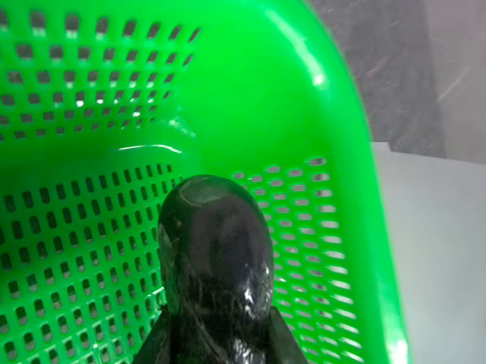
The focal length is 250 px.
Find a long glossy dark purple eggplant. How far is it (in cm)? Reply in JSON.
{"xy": [231, 344], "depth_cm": 6.4}
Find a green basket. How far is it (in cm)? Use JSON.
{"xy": [56, 93], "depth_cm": 8.9}
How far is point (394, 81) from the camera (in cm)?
37.4
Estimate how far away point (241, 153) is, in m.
0.141
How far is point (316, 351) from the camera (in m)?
0.139
